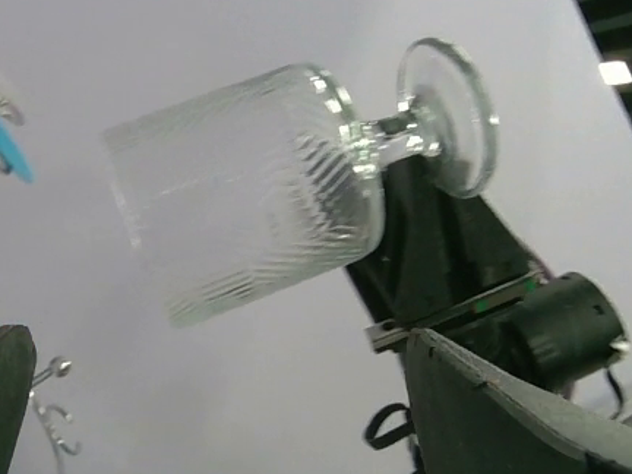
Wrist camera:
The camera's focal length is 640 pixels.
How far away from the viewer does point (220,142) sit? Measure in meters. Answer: 0.177 m
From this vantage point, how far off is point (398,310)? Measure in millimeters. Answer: 278 mm
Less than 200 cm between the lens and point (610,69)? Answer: No
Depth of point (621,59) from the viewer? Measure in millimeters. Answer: 2993 mm
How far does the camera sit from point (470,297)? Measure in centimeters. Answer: 28.5 cm
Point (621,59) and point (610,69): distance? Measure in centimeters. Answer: 9.0 cm
